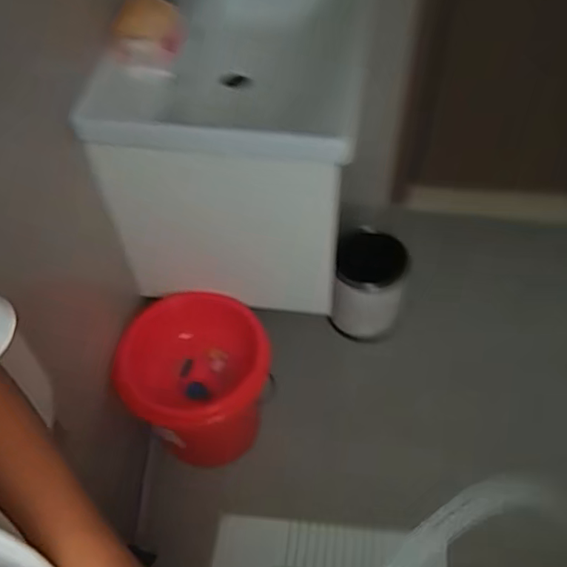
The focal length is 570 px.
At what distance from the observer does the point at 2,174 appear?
3.918 ft

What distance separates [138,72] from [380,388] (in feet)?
3.022

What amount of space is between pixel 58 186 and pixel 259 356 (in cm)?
57.9

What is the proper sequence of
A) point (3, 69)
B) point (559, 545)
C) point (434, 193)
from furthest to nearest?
point (434, 193), point (559, 545), point (3, 69)

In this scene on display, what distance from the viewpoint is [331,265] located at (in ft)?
4.495

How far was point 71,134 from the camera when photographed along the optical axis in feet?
3.670

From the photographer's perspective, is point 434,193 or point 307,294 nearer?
point 307,294

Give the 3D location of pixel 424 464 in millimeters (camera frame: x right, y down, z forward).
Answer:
(369, 474, 1424)

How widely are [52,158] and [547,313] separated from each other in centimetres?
140.5

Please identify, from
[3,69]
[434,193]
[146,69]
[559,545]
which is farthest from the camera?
[434,193]

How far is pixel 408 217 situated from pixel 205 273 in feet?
3.011

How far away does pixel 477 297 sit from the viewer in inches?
69.77

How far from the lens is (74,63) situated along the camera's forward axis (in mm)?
1043

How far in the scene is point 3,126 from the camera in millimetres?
1113

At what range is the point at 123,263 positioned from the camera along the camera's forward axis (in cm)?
139.4

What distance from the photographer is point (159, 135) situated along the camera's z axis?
108.7cm

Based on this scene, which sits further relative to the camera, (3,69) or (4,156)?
(4,156)

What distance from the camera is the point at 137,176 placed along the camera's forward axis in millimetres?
1202

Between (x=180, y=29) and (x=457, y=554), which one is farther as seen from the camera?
(x=457, y=554)

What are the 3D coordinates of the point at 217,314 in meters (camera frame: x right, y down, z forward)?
(-0.165, 0.081, 1.449)

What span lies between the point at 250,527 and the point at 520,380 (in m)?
0.891

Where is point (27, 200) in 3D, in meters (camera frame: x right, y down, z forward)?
(-0.527, -0.169, 1.242)

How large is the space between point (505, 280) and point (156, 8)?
1231 millimetres
